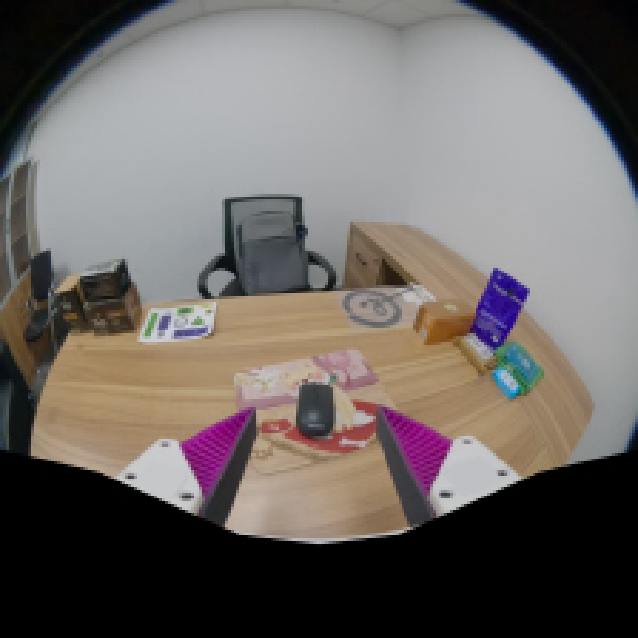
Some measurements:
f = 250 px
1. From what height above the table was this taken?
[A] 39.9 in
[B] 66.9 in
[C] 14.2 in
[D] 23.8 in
C
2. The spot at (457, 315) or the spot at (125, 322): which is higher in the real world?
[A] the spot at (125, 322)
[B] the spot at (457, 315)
B
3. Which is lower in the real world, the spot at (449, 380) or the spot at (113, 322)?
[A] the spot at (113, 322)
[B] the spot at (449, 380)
B
